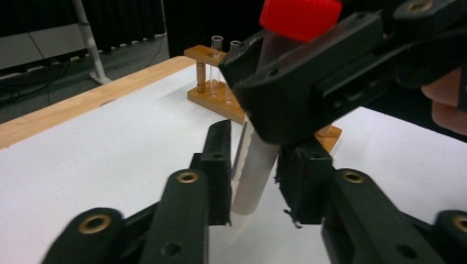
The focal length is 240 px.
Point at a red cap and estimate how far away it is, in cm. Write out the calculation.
Location: (299, 19)
Opposite edges: (260, 21), (336, 21)
Size in pixels = 336 - 260 = 76 px
Physical size ~ 2.2 cm
Depth = focal length * physical size / size in pixels = 240 * 2.2 / 76 = 6.9 cm
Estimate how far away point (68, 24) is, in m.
1.44
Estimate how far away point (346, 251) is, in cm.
6.2
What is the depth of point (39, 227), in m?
0.22
